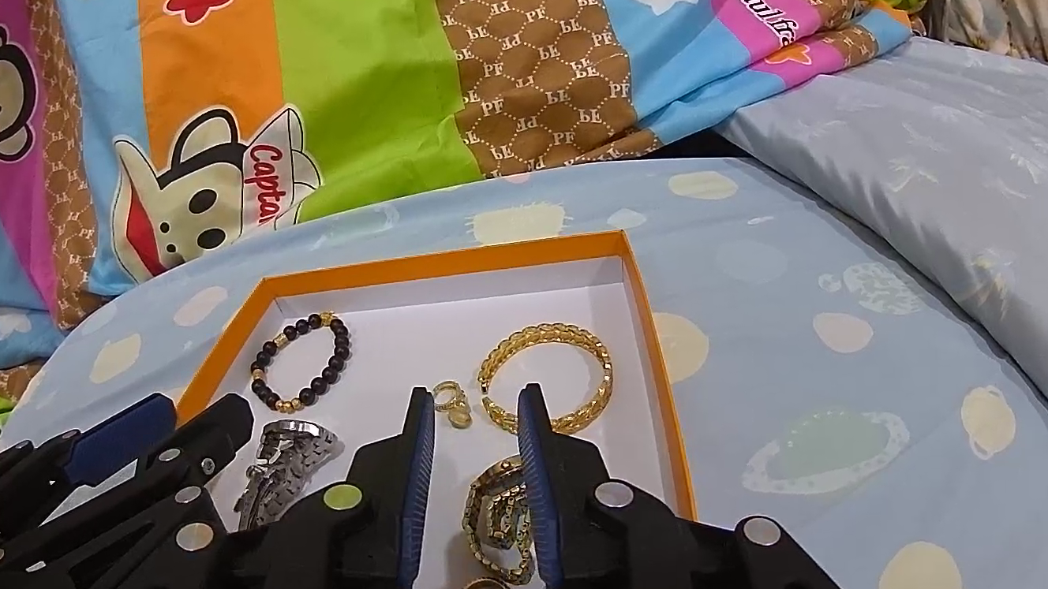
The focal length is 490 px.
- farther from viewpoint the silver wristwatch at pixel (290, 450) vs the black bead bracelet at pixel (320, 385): The black bead bracelet
